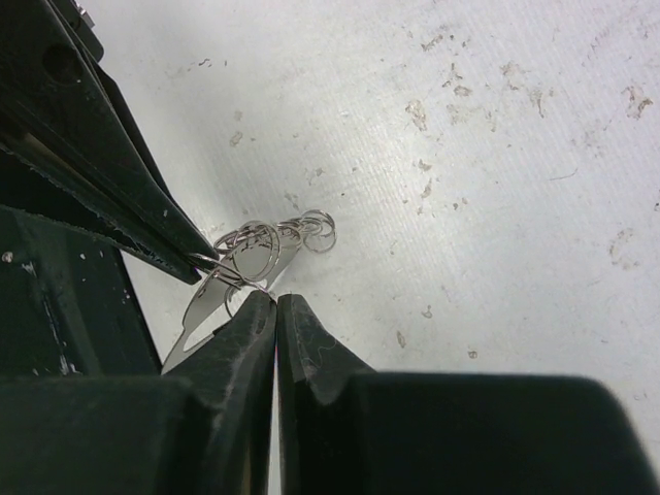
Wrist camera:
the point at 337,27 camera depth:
12.2 inches.
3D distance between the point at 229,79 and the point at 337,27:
3.3 inches.
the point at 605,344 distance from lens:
11.4 inches.
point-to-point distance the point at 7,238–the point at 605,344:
16.2 inches.
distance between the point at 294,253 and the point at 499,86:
6.8 inches.
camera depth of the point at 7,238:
12.1 inches.
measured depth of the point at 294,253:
11.4 inches.
